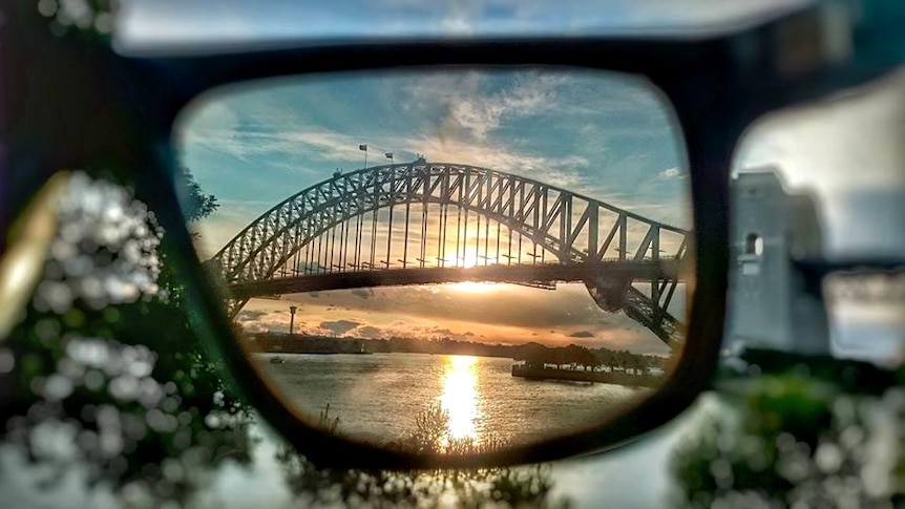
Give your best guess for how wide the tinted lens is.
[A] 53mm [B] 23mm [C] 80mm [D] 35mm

A

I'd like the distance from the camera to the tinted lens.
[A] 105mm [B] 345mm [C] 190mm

A

